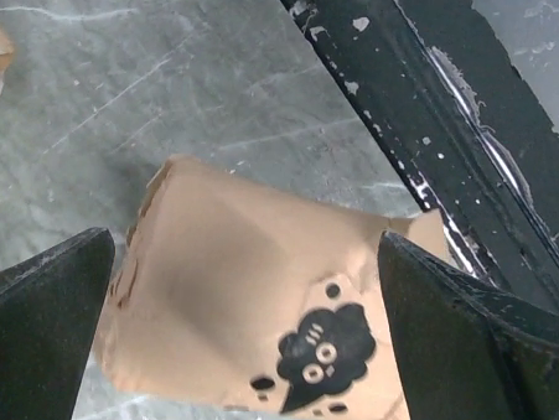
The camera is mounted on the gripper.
### Find a black rail and give the pixel.
(451, 97)

